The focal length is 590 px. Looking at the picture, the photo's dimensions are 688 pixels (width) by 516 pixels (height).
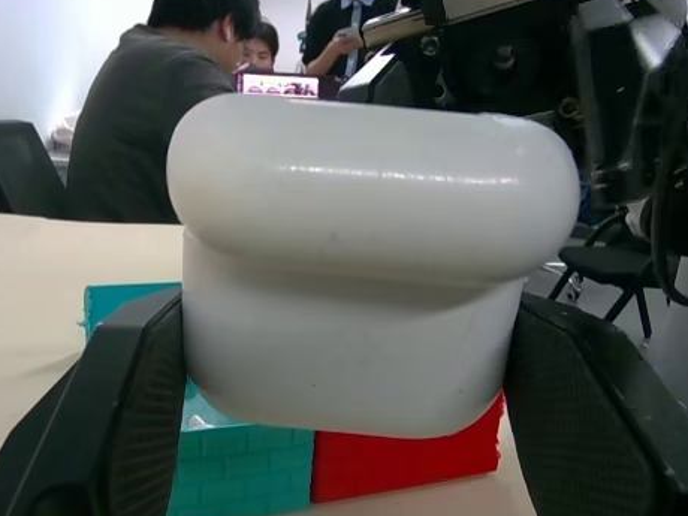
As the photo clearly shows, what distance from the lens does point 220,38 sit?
0.997 metres

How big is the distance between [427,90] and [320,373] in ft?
0.365

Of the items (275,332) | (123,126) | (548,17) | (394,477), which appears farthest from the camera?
(123,126)

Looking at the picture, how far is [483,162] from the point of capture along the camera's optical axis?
0.074 meters

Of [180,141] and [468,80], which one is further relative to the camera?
[468,80]

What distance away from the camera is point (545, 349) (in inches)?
3.26

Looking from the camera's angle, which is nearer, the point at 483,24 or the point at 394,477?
the point at 483,24

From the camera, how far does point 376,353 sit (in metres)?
0.083

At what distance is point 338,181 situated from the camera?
72 millimetres

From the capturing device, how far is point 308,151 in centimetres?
7.3

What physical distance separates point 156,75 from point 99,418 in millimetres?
947

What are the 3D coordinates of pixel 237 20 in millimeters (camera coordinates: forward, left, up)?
(1004, 185, 411)

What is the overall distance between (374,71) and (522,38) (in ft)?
0.128

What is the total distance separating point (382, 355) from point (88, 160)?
96.7 cm

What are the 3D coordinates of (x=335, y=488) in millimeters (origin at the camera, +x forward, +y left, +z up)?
(216, 3, -85)

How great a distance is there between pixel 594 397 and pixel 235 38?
3.433 feet

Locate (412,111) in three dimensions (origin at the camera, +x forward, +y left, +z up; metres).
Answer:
(0.080, -0.009, 0.020)

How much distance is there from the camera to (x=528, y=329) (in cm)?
8.8

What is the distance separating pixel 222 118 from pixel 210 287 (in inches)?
0.94

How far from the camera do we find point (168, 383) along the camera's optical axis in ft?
0.265

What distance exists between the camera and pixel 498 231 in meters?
0.073

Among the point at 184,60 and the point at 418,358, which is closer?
the point at 418,358

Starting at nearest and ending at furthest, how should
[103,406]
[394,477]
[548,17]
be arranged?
1. [103,406]
2. [548,17]
3. [394,477]
